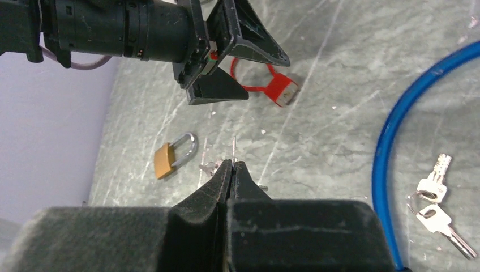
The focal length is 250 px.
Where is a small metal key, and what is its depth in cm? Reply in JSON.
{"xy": [431, 188], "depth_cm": 19.8}
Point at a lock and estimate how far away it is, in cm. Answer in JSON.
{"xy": [165, 162], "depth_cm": 44.8}
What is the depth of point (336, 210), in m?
0.03
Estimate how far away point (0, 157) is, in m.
0.60
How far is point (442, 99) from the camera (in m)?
0.21
